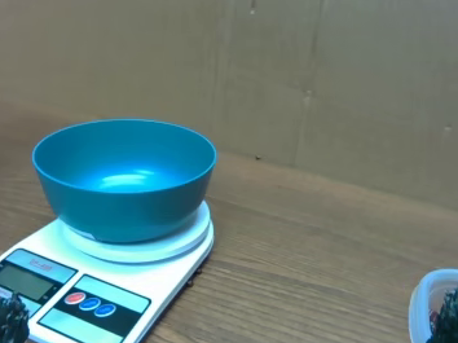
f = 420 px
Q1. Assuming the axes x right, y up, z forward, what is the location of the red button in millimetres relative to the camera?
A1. (-125, -104, 330)

